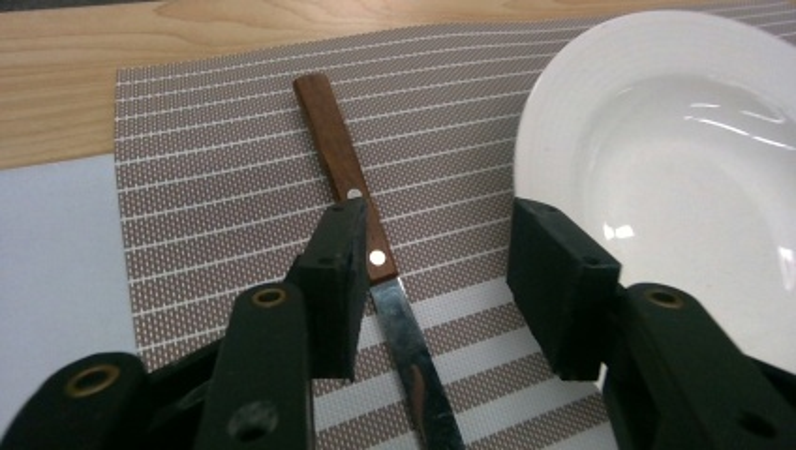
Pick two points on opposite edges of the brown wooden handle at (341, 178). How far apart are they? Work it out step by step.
Physical size: about 1.4 cm
Endpoints: (331, 183), (361, 171)
Size in the image = sqrt((361 - 331)^2 + (183 - 171)^2) = 32 px
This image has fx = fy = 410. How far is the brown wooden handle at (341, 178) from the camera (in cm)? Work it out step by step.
Distance from the camera = focal length * physical size / size in the image = 410 * 1.4 / 32 = 17.9 cm
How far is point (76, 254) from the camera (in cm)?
15.2
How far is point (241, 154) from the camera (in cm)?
17.9
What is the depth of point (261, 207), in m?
0.172
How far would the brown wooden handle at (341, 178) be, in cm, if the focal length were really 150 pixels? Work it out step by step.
Distance from the camera = focal length * physical size / size in the image = 150 * 1.4 / 32 = 6.6 cm
